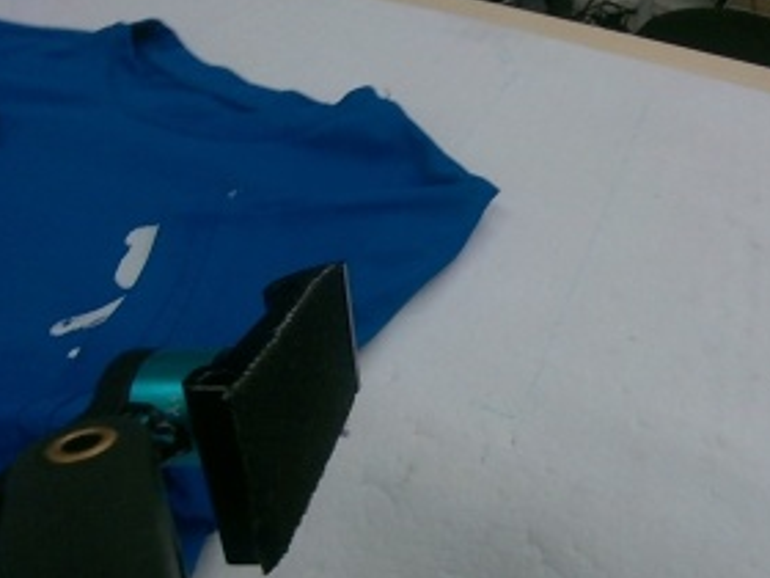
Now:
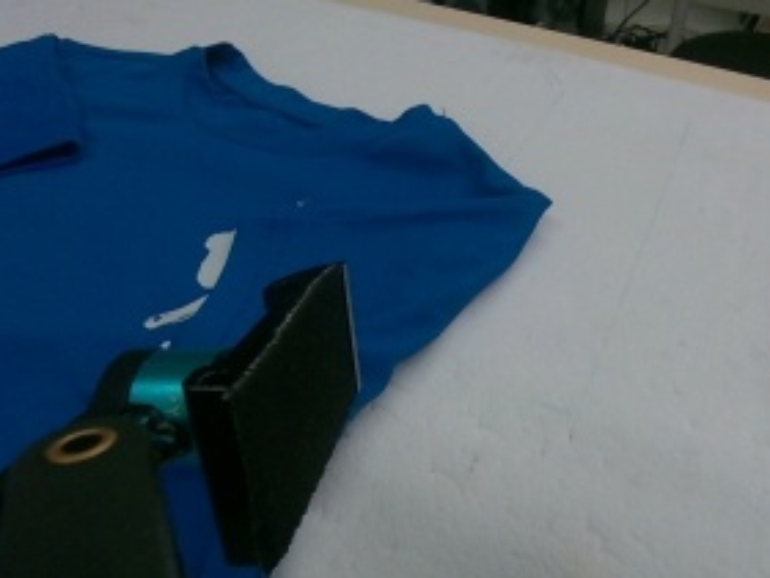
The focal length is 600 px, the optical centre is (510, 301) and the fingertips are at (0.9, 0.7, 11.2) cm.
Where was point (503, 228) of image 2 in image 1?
[447, 219]
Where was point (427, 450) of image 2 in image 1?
[360, 459]
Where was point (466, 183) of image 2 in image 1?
[410, 170]
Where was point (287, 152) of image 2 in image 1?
[219, 138]
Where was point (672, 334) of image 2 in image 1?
[622, 329]
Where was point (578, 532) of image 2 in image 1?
[518, 545]
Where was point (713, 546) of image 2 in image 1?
[659, 555]
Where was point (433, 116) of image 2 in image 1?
[376, 99]
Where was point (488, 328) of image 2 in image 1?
[429, 327]
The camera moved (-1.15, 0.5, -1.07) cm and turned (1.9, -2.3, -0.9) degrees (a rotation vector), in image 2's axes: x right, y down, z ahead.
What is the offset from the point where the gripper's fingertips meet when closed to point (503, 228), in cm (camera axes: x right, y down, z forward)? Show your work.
Same point in image 1: (447, 219)
Lens distortion: small
With the camera's turn undone = (447, 219) rotated by (-1.9, 2.3, 0.9) degrees = (473, 239)
Disparity in x = 473 - 503 = -30 px
Pixels from centre = 473 - 510 = -37 px
Depth = (focal length * move right - pixels from centre * move ahead) / disparity = (600 * (-1.15) - (-37) * (-1.07)) / (-30) = (-690 - 39.59) / (-30) = -729.59 / (-30) = 24.3 cm
Right of the camera = (x - centre x) * depth / focal length = (503 - 510) * 24.3 / 600 = -0.3 cm
Down from the camera = (y - centre y) * depth / focal length = (228 - 301) * 24.3 / 600 = -3.0 cm
From the fingertips = (right, down, depth) - fingertips = (-0.3, -3.0, 24.3) - (0.9, 0.7, 11.2) = (-1.2, -3.7, 13.1) cm
Between the fingers? no
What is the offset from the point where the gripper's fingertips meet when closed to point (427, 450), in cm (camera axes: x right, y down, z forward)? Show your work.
Same point in image 1: (360, 459)
Lens distortion: small
With the camera's turn undone = (360, 459) rotated by (-1.9, 2.3, 0.9) degrees = (381, 477)
Disparity in x = 381 - 427 = -46 px
Pixels from centre = 381 - 510 = -129 px
Depth = (focal length * move right - pixels from centre * move ahead) / disparity = (600 * (-1.15) - (-129) * (-1.07)) / (-46) = (-690 - 138.03) / (-46) = -828.03 / (-46) = 18.0 cm
Right of the camera = (x - centre x) * depth / focal length = (427 - 510) * 18.0 / 600 = -2.5 cm
Down from the camera = (y - centre y) * depth / focal length = (450 - 301) * 18.0 / 600 = 4.5 cm
From the fingertips = (right, down, depth) - fingertips = (-2.5, 4.5, 18.0) - (0.9, 0.7, 11.2) = (-3.4, 3.8, 6.8) cm
Between the fingers? no
